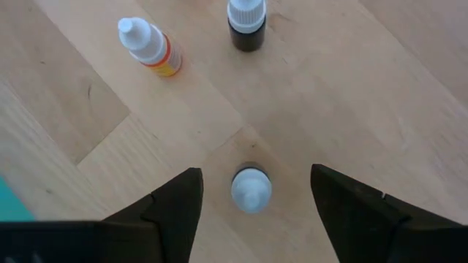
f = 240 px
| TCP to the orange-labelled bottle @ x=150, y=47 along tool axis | 0.013 metres. |
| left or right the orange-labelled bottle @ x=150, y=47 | Left. |
